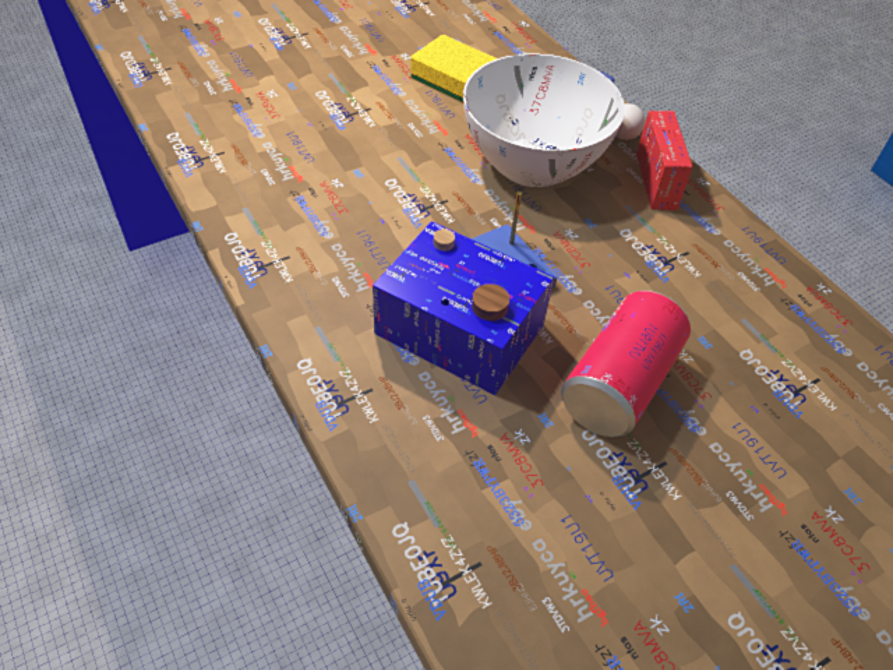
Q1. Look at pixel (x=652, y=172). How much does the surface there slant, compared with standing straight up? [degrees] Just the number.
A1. 0

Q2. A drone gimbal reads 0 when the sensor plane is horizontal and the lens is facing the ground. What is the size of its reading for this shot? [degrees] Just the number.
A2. 39

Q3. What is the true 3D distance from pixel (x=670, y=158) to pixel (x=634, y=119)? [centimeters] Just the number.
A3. 10.3

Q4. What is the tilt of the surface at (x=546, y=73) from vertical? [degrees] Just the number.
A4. 15

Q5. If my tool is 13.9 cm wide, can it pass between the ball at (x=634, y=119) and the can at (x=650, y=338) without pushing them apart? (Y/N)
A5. Y.

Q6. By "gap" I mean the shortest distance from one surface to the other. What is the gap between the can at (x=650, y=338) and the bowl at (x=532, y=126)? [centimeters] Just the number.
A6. 16.2

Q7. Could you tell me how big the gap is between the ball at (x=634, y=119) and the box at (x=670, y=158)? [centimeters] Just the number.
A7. 1.4

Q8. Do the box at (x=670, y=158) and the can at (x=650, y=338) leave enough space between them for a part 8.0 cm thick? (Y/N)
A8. Y.

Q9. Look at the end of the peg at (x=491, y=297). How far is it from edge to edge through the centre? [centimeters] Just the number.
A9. 3.1

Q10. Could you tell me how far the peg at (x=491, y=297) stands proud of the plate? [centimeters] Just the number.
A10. 1.2

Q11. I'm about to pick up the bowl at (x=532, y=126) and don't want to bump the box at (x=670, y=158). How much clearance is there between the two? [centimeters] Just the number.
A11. 3.9

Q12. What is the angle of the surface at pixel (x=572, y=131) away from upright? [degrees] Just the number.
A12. 38

